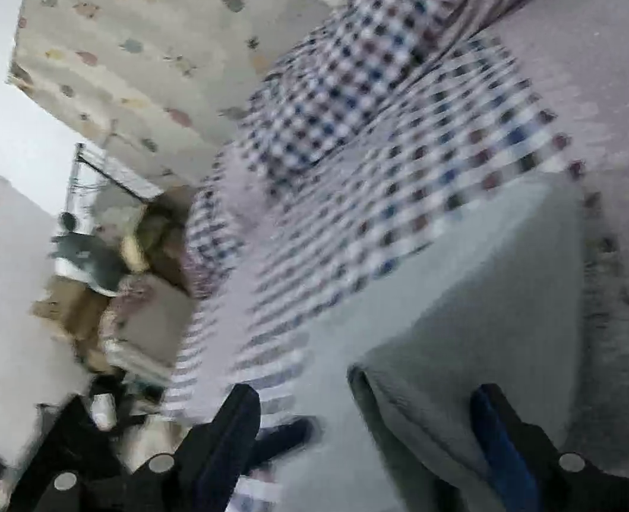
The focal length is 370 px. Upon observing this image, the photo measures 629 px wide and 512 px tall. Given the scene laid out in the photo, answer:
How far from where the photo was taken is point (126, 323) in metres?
1.483

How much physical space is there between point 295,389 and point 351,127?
647 mm

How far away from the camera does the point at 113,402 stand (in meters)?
1.694

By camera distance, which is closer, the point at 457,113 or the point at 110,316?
the point at 457,113

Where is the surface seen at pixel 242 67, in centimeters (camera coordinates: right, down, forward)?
(-30.5, -74.7, 130.6)

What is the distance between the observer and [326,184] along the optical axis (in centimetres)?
85.0

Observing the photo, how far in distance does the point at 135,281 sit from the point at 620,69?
1.816 metres

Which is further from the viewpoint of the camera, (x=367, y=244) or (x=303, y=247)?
(x=303, y=247)

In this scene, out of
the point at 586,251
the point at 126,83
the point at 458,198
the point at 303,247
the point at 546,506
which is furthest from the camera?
the point at 126,83

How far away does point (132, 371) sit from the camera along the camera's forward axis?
1.586 metres

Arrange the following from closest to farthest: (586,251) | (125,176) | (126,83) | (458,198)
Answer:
(586,251), (458,198), (126,83), (125,176)

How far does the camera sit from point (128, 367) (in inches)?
61.49

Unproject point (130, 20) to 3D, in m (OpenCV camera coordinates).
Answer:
(-0.808, -0.996, 1.167)

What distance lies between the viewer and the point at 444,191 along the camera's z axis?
17.39 inches

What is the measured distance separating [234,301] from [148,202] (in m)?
1.083

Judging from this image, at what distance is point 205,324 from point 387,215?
836mm

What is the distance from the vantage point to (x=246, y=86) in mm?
1365

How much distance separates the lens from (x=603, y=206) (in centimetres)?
23.6

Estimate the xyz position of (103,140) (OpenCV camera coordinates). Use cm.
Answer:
(-113.3, -62.3, 164.3)

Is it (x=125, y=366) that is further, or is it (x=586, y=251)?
(x=125, y=366)

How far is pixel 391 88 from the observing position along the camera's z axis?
769 millimetres

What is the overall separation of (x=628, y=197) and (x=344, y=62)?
708 millimetres

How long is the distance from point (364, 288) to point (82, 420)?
14.37 inches
